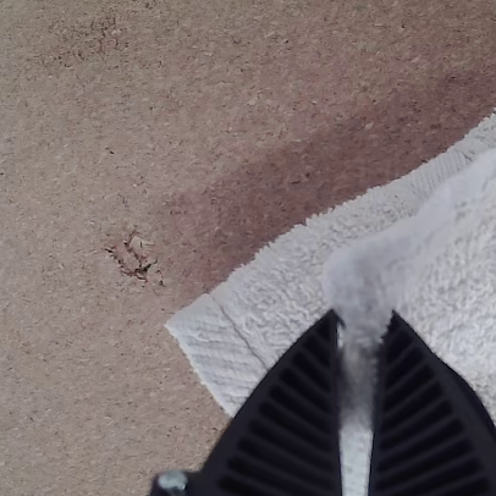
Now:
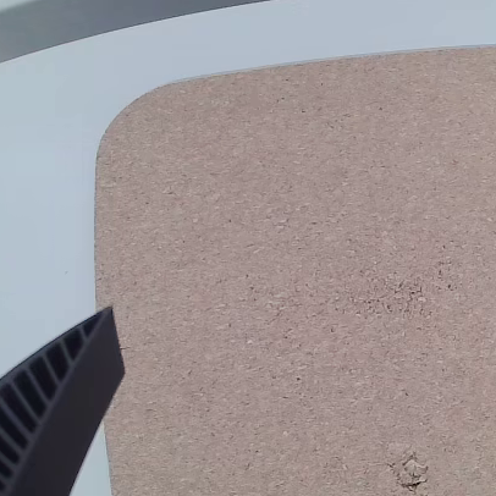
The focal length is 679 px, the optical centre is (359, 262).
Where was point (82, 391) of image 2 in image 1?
on the gripper
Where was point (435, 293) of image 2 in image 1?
[131, 19]
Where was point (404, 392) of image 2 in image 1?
[109, 151]
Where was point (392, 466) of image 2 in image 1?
[112, 250]
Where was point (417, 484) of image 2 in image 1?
[146, 268]
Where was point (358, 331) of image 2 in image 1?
[51, 95]
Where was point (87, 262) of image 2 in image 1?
out of view
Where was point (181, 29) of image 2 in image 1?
out of view
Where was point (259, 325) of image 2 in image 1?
out of view
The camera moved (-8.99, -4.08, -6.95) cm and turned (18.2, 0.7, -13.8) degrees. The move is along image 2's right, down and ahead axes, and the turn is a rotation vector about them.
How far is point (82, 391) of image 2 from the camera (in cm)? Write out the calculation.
Same point in image 1: it moves with the camera, so can't triangulate
Estimated depth ≈ 10.8 cm
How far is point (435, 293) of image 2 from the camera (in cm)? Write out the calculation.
Same point in image 1: (131, 19)
Lens distortion: too large to triangulate
Estimated depth ≈ 26.9 cm
